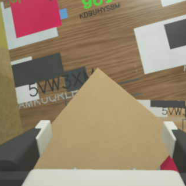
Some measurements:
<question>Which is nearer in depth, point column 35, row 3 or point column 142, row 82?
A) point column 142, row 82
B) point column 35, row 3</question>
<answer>A) point column 142, row 82</answer>
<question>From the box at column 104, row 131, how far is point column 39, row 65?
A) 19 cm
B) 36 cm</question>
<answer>A) 19 cm</answer>
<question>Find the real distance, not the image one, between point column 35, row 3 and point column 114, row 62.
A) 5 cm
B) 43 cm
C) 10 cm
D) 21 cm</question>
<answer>D) 21 cm</answer>
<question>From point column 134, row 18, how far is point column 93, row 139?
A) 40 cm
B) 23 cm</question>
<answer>B) 23 cm</answer>
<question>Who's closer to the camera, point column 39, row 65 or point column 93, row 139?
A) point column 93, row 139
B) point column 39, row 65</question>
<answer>A) point column 93, row 139</answer>
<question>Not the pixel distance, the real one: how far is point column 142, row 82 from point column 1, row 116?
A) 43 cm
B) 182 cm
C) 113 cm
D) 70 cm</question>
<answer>D) 70 cm</answer>
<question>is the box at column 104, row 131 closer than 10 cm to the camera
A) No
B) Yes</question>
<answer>A) No</answer>
